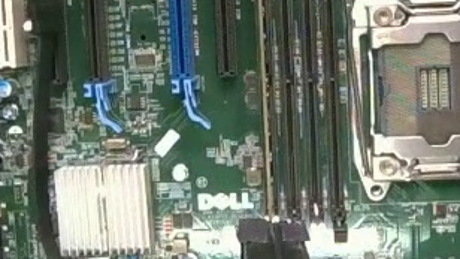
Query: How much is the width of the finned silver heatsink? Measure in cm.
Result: 4.6 cm
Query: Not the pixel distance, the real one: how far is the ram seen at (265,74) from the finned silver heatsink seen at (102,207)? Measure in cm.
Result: 10.1 cm
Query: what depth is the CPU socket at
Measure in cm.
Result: 27.3 cm
